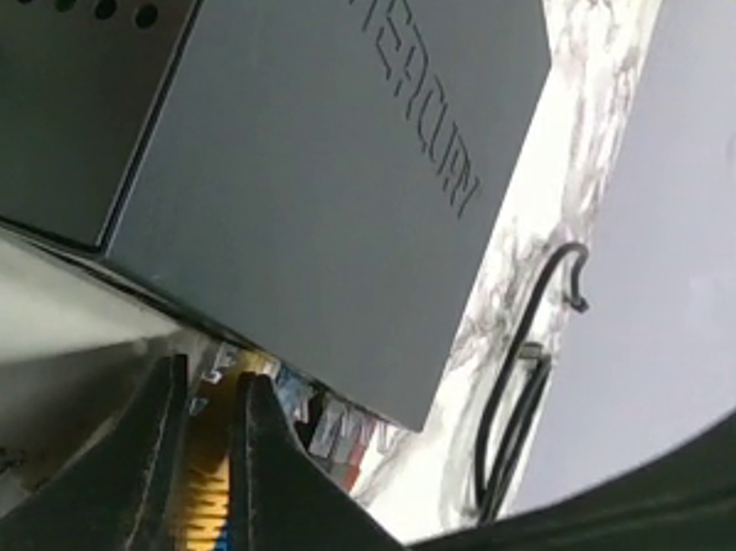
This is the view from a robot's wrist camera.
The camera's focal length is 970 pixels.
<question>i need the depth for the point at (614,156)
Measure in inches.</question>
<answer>26.4in</answer>
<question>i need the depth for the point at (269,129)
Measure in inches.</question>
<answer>4.4in</answer>
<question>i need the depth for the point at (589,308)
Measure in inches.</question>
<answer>29.2in</answer>
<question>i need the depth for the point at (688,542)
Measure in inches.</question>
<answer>6.6in</answer>
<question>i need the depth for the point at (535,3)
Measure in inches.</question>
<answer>8.3in</answer>
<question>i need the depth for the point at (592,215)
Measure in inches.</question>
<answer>26.1in</answer>
